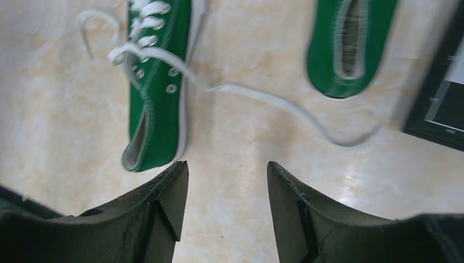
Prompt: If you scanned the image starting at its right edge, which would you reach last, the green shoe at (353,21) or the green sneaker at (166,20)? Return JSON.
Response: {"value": "the green sneaker"}

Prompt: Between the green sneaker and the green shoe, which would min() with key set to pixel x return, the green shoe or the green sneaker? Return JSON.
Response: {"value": "the green sneaker"}

